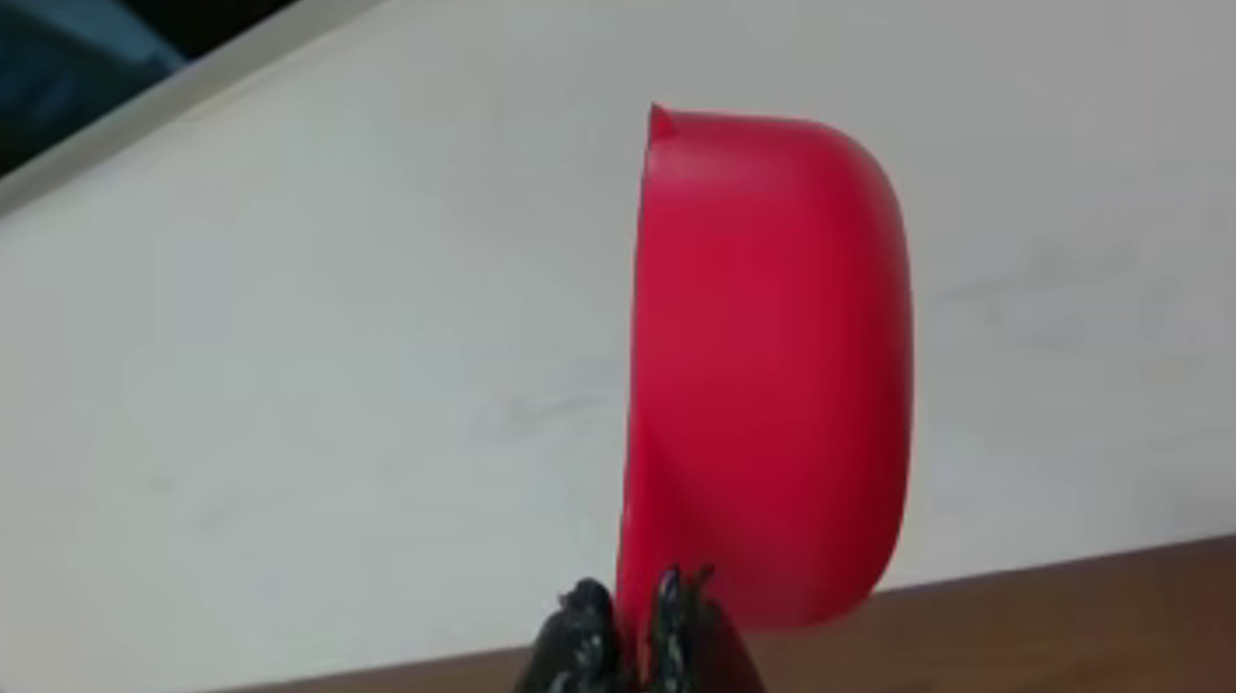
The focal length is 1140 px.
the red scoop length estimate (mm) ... 51
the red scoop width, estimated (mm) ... 27
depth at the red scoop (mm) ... 104
